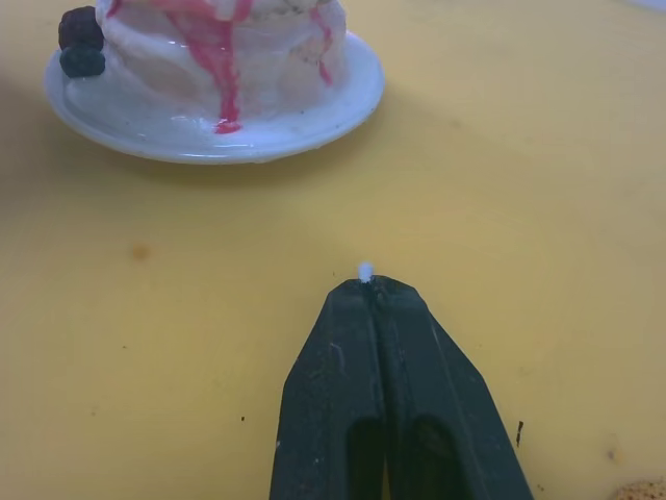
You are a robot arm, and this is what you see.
camera depth of the spot at pixel (417, 148) - 16.3 centimetres
the spot at pixel (272, 81) distance from lens - 12.7 centimetres
nearest to cam (the spot at pixel (202, 388)|the spot at pixel (137, 248)) - The spot at pixel (202, 388)
measured distance the spot at pixel (237, 202) to the spot at pixel (164, 71) - 4.4 centimetres
